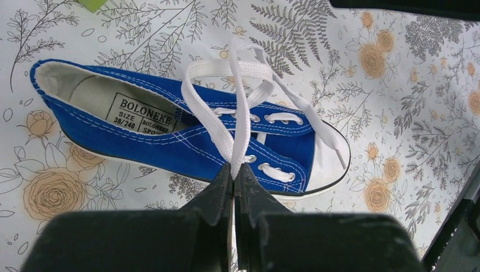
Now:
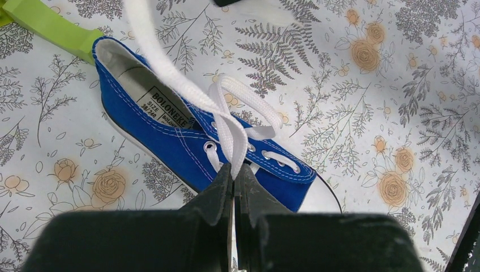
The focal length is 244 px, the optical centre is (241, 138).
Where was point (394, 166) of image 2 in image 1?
[382, 175]
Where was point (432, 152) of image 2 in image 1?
[417, 166]
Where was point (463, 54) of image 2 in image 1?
[458, 78]
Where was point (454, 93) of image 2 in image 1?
[445, 114]
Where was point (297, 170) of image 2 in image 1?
moved
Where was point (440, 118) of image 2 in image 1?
[428, 135]
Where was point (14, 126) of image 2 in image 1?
out of view
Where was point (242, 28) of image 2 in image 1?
[258, 6]
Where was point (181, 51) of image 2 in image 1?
[191, 17]
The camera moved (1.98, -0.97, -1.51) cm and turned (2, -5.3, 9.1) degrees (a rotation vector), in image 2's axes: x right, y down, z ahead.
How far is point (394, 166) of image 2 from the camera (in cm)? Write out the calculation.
Same point in image 1: (382, 175)
Lens distortion: small
With the camera's turn undone = (382, 175) rotated by (-2, 5.3, -9.1) degrees = (420, 160)
Parallax in x = 420 − 394 = 26 px
Pixels from centre = 420 − 241 = 179 px
Depth = (focal length × move right − pixels from centre × move ahead) / parallax = (244 × 1.98 − 179 × (-1.51)) / 26 = (483.12 − (-270.29)) / 26 = 753.41 / 26 = 29.0 cm
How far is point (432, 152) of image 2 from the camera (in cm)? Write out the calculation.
Same point in image 1: (417, 166)
Lens distortion: small
With the camera's turn undone = (417, 166) rotated by (-2, 5.3, -9.1) degrees = (458, 145)
Parallax in x = 458 − 432 = 26 px
Pixels from centre = 458 − 241 = 217 px
Depth = (focal length × move right − pixels from centre × move ahead) / parallax = (244 × 1.98 − 217 × (-1.51)) / 26 = (483.12 − (-327.67)) / 26 = 810.79 / 26 = 31.2 cm
